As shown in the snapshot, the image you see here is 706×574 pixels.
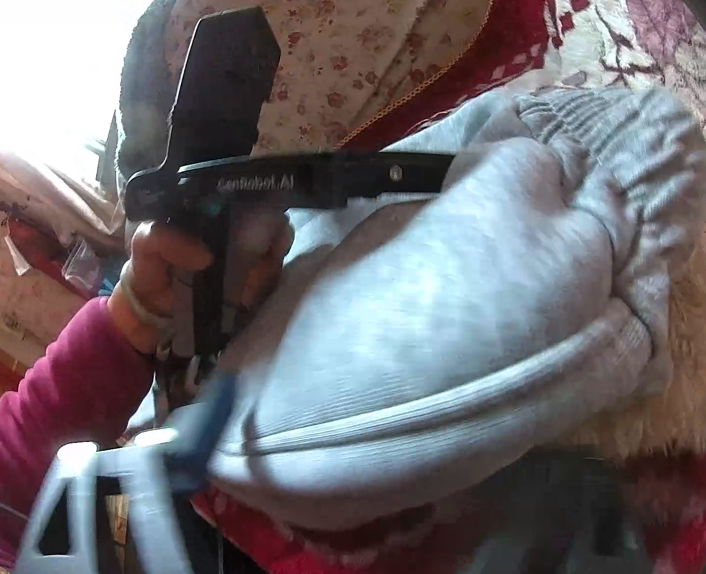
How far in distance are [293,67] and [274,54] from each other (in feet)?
1.035

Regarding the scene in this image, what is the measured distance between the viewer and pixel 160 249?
5.32 inches

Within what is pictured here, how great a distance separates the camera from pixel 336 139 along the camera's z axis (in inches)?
16.46

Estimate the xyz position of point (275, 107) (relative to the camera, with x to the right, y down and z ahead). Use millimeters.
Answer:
(-123, -297, 430)

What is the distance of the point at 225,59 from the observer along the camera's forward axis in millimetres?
98

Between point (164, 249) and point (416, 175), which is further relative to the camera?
point (164, 249)

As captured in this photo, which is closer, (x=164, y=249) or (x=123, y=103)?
(x=164, y=249)

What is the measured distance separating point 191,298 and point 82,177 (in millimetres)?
1385

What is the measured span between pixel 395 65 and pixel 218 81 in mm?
323

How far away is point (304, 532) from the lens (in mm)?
122

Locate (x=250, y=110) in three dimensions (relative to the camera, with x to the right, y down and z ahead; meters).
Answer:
(-0.049, -0.088, 0.127)

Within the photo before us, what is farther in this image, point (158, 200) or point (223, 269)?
point (223, 269)

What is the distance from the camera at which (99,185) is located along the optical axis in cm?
94.8

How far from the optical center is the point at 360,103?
37.3cm

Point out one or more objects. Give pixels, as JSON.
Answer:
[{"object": "ribbed waistband", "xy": [625, 150]}, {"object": "pants", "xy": [436, 299]}]

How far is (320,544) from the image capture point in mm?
111

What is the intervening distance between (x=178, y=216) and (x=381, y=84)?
35.0 centimetres

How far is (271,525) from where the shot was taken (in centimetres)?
14.1
